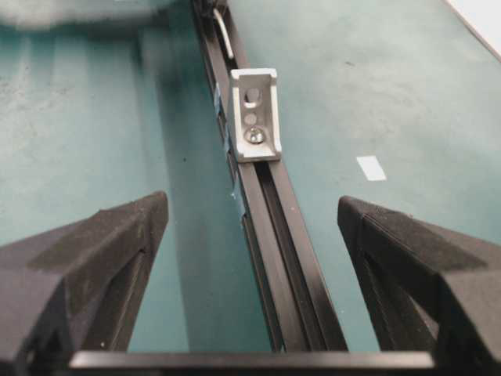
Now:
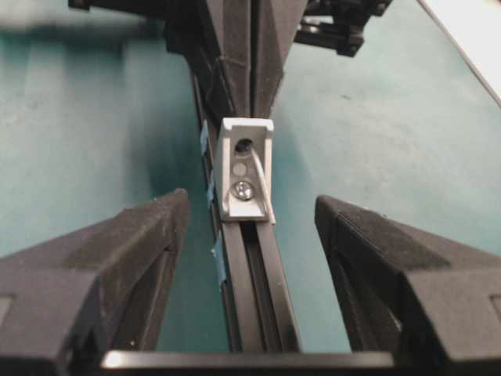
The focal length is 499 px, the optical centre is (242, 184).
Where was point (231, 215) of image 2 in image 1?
[245, 156]
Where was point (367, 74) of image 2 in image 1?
[369, 42]
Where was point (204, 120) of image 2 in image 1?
[216, 83]
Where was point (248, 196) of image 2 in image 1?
[259, 139]
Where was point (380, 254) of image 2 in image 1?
on the gripper
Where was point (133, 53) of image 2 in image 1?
[149, 40]
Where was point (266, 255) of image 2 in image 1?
[280, 188]
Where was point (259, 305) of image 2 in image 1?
[276, 229]
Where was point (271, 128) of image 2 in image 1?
[275, 75]
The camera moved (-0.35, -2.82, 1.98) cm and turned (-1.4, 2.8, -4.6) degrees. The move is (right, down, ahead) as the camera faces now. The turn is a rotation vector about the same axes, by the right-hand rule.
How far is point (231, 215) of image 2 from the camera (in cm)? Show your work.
Match in image 1: (245, 156)
Lens distortion: small
With the camera's turn undone = (245, 156) rotated by (1.4, -2.8, 4.6) degrees = (223, 143)
Parallax in y = 143 − 215 = -72 px
Pixels from centre = 143 − 184 = -41 px
Depth = (focal length × move down − pixels from centre × move ahead) / parallax = (499 × (-2.82) − (-41) × 1.98) / (-72) = (-1407.18 − (-81.18)) / (-72) = -1326 / (-72) = 18.4 cm
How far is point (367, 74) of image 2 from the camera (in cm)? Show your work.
Match in image 1: (369, 42)
Lens distortion: small
With the camera's turn undone = (369, 42) rotated by (1.4, -2.8, 4.6) degrees = (356, 40)
Parallax in y = 40 − 74 = -34 px
Pixels from centre = 40 − 184 = -144 px
Depth = (focal length × move down − pixels from centre × move ahead) / parallax = (499 × (-2.82) − (-144) × 1.98) / (-34) = (-1407.18 − (-285.12)) / (-34) = -1122.06 / (-34) = 33.0 cm
